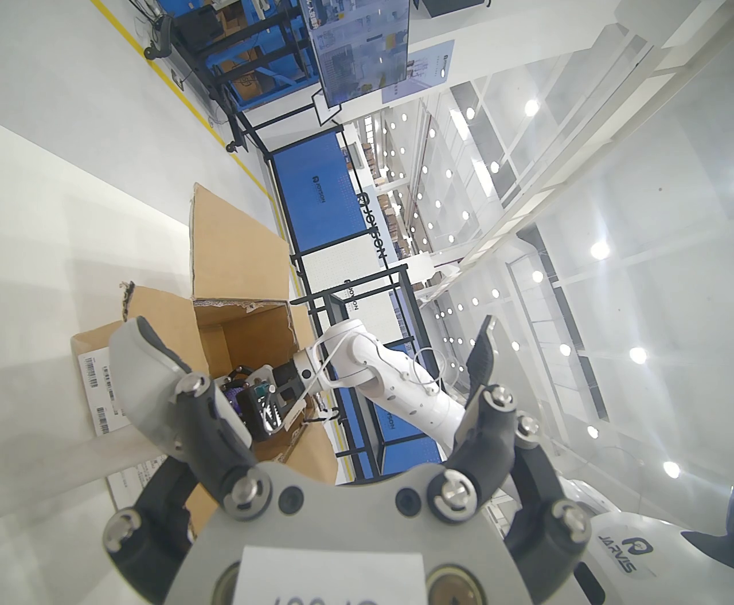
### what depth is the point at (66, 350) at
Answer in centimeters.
29

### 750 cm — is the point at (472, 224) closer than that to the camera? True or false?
True

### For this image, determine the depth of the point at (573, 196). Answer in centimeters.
405

